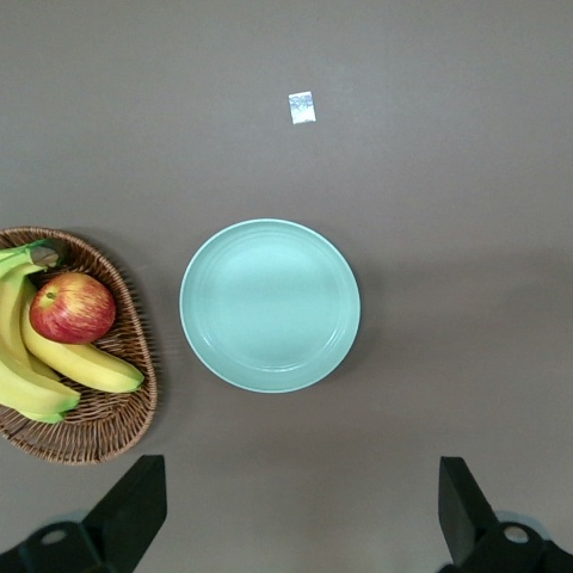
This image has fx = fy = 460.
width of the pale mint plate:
0.20 m
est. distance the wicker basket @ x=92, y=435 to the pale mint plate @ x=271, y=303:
0.27 m
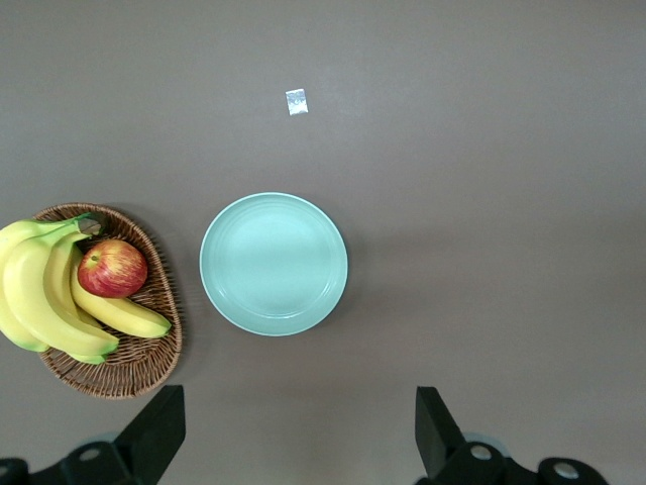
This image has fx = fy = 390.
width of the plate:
0.20 m
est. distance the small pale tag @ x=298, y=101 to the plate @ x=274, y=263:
0.22 m
